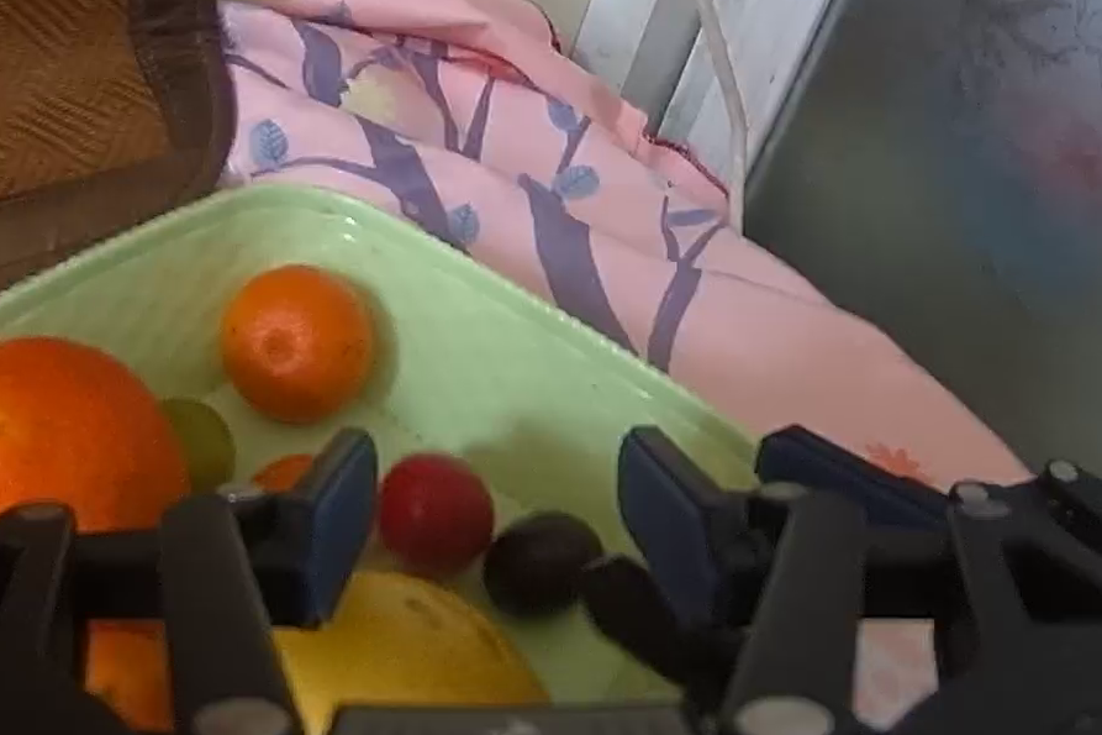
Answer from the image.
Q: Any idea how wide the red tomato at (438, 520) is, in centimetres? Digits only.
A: 2.9
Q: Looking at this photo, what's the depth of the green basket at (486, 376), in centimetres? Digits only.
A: 24.5
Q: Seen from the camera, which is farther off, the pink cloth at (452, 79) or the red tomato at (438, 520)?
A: pink cloth
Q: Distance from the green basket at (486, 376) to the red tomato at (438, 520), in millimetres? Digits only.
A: 51
